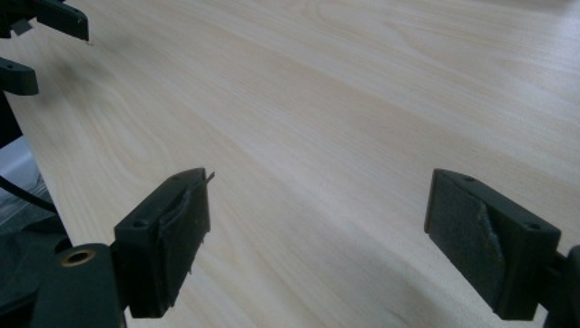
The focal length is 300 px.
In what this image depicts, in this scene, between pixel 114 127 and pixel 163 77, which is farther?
pixel 163 77

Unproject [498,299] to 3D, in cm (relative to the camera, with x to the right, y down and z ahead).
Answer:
(4.9, 3.2, 6.9)

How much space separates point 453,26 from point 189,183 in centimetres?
20.9

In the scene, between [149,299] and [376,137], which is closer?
[149,299]

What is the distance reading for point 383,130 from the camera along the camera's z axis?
166mm

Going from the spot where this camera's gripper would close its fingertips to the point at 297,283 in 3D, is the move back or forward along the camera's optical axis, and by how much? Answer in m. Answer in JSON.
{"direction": "forward", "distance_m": 0.018}

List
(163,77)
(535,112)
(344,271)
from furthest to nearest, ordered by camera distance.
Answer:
(163,77), (535,112), (344,271)

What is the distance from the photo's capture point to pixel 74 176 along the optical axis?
0.207 metres

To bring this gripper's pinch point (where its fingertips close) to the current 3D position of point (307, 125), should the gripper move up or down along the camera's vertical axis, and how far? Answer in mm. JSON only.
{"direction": "up", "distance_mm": 30}

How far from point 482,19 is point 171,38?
0.856 ft

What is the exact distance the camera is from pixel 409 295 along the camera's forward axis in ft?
0.386

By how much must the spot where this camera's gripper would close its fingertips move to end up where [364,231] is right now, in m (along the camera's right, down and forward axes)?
(0.026, 0.025, 0.024)

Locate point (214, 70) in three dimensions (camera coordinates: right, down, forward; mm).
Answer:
(-61, -76, 240)

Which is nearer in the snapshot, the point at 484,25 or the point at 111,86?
the point at 484,25

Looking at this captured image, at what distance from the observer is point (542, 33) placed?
0.591ft

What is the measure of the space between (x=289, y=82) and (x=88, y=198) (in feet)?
0.506

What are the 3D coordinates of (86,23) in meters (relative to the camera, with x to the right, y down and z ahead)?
(-0.177, -0.123, 0.258)

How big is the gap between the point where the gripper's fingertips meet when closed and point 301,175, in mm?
50

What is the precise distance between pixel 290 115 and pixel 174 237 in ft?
0.434

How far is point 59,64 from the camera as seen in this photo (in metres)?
0.313

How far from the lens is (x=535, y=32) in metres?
0.182

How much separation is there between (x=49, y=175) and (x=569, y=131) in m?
0.317

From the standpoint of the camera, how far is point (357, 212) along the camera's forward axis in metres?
0.143

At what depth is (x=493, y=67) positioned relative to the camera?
17.4 centimetres

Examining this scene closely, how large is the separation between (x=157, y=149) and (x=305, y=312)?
14.4 cm

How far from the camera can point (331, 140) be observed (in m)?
0.171

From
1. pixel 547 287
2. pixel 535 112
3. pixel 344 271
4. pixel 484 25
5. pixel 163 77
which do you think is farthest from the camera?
pixel 163 77
